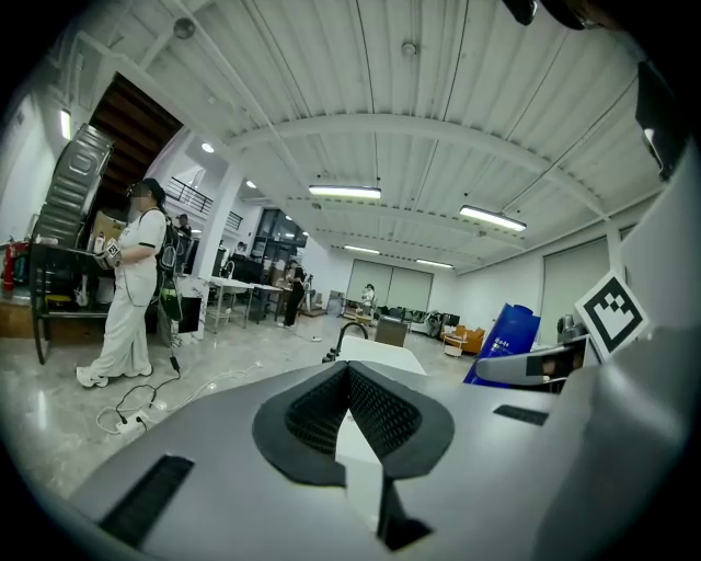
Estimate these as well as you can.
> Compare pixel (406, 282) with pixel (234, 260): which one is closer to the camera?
pixel (234, 260)
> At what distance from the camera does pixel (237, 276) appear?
3.52 m
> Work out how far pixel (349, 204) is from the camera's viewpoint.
3.31 m
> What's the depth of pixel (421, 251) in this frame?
4.87 m
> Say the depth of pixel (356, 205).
3.28 m
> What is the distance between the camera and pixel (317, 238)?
5.16 m
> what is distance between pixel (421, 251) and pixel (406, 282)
1.10 m
